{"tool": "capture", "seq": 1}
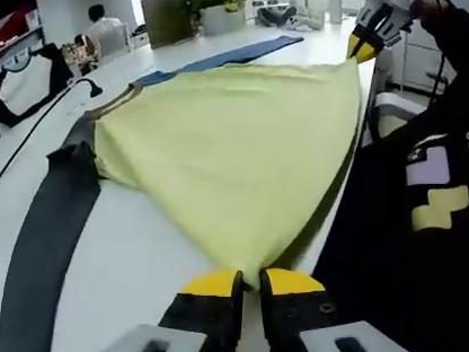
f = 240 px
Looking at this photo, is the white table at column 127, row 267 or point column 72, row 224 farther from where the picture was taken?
point column 72, row 224

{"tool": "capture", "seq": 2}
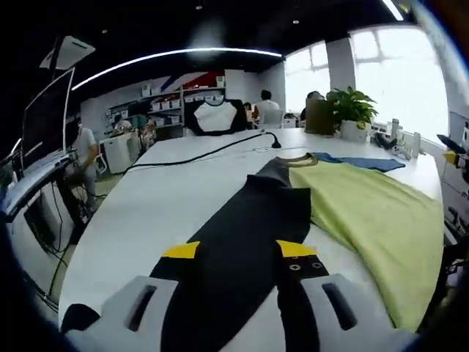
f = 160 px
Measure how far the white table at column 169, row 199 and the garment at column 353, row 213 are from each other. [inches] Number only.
12.1

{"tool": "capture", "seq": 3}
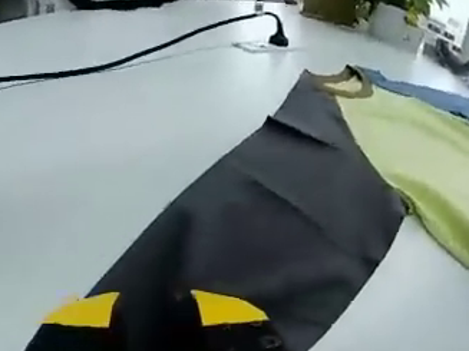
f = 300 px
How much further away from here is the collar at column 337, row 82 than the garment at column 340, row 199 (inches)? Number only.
7.0

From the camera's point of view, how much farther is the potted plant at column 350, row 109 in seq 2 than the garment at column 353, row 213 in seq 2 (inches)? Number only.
20.5

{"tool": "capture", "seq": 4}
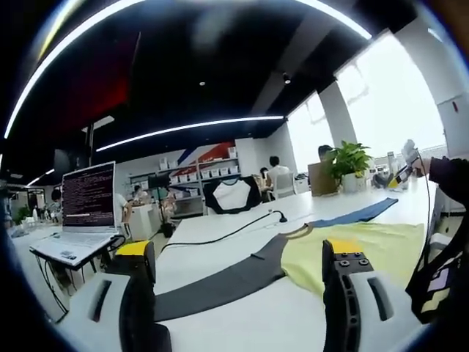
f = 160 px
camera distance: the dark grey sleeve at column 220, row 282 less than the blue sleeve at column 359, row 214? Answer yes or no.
Yes.

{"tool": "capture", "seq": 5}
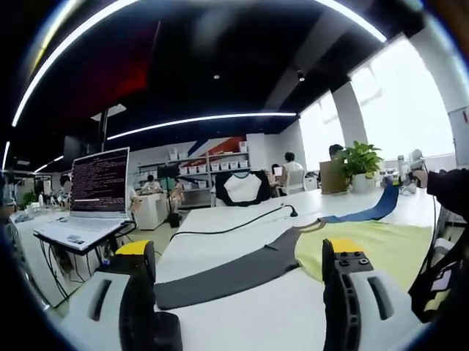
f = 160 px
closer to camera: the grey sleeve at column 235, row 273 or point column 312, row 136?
grey sleeve at column 235, row 273

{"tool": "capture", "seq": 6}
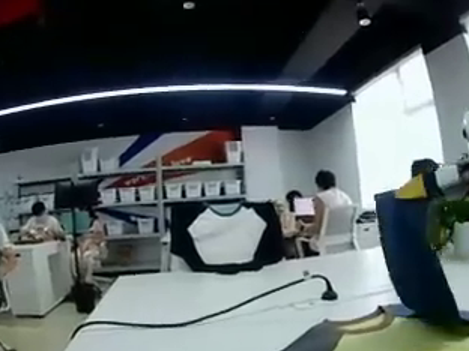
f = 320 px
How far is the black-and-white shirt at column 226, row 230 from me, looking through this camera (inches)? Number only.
51.1

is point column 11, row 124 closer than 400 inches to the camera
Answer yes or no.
Yes.

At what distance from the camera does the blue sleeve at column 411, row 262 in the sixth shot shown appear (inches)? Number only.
15.2

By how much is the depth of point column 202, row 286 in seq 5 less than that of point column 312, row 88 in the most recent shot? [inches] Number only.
155.2

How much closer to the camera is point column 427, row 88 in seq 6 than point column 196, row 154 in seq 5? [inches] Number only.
95.2

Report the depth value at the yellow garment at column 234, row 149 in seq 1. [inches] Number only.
8.7

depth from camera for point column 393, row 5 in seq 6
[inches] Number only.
93.2

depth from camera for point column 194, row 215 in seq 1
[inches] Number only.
6.6

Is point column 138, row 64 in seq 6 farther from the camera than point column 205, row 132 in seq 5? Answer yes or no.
No.

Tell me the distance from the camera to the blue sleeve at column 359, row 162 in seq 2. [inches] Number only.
15.1

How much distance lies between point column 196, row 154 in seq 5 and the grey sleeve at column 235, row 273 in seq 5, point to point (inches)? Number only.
211.1

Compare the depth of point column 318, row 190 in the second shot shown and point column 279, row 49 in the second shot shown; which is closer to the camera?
point column 318, row 190 in the second shot shown

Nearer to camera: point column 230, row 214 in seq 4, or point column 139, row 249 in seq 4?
point column 139, row 249 in seq 4

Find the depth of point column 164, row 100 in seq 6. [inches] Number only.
186.0

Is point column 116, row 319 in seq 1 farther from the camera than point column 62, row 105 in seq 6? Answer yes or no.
No.

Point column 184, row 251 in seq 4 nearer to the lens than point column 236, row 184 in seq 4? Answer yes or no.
Yes.

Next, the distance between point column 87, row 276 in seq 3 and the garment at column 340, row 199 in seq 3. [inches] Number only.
6.7

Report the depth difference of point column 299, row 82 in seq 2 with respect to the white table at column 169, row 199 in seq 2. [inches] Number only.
117.8

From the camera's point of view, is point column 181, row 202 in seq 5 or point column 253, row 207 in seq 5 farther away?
point column 181, row 202 in seq 5

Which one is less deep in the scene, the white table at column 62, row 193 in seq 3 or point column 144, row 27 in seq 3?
white table at column 62, row 193 in seq 3

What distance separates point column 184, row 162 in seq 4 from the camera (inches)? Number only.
209.6

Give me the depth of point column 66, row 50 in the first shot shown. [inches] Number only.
83.8

